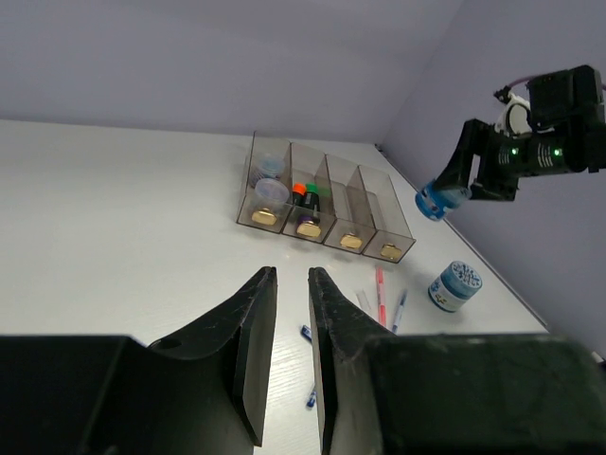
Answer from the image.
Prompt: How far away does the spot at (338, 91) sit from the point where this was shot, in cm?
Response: 89.1 centimeters

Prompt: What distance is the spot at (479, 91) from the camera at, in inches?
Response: 34.0 inches

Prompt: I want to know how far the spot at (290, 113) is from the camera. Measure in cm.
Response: 87.0 centimeters

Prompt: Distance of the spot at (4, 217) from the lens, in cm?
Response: 46.4 centimeters

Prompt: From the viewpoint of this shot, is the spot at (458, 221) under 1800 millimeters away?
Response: yep

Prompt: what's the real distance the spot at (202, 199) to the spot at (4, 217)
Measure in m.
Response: 0.267 meters

